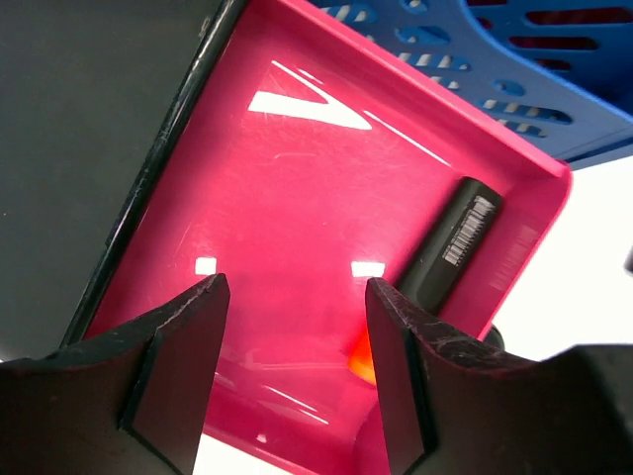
Out of the black marker seen at <450, 247> and the point at <43, 240>, closest to the camera is the point at <43, 240>.
From the lens, the point at <282, 429> is about 0.185 metres away.
The distance between the lens and the point at <585, 233> is 0.273 metres.
The point at <283, 260> lies at roughly 0.184 metres from the camera.
Seen from the camera, the point at <439, 17> lies at a depth of 0.163 metres.
The photo places the point at <340, 188> at a depth of 0.179 metres.
